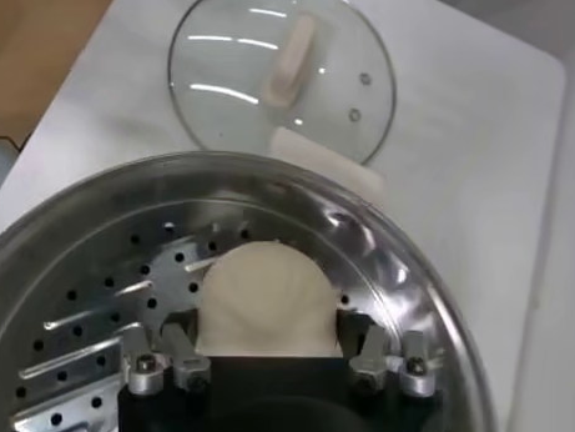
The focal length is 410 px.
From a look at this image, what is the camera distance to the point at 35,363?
0.239 metres

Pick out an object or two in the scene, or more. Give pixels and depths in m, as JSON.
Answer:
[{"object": "pot", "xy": [94, 351], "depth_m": 0.249}]

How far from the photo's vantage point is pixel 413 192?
1.662 ft

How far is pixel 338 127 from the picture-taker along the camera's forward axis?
1.650 feet

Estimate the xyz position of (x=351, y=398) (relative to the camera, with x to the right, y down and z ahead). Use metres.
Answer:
(0.023, 0.066, 0.148)

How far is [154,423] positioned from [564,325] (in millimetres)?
487

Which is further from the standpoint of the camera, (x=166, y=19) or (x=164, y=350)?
(x=166, y=19)

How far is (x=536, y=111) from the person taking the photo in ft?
1.923

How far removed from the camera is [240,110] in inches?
18.79

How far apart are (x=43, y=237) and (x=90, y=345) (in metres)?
0.082

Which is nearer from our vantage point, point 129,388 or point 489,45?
point 129,388

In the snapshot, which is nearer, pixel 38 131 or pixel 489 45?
pixel 38 131

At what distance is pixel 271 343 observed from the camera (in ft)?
0.676

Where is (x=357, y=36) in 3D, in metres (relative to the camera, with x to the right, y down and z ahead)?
(0.089, -0.232, 0.542)

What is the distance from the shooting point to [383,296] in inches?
11.11

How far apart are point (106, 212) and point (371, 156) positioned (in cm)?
34.0

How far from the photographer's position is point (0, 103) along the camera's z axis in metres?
1.094

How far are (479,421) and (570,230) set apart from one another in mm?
382
